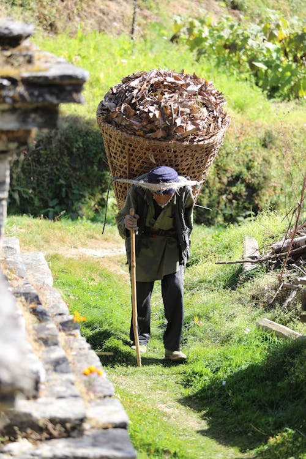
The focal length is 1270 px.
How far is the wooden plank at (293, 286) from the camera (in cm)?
1285.9
